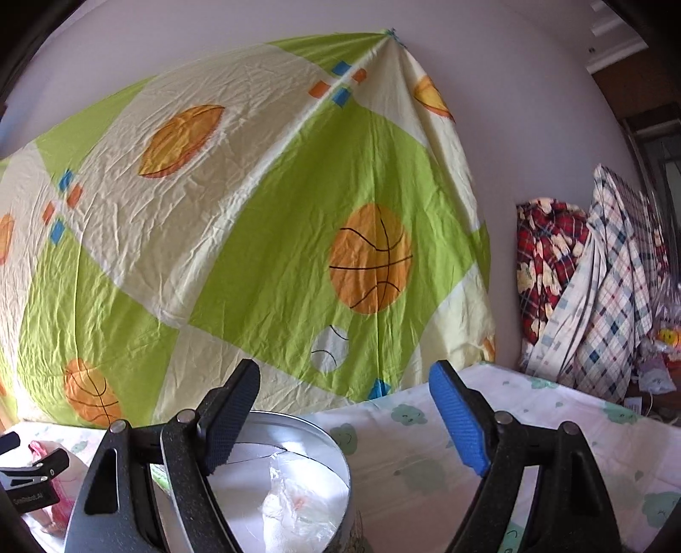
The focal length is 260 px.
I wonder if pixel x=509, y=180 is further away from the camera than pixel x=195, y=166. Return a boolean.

true

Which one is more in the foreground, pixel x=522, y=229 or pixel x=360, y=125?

Closer: pixel x=360, y=125

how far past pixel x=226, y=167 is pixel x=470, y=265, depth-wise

Pixel x=470, y=265 sits 6.4cm further back.

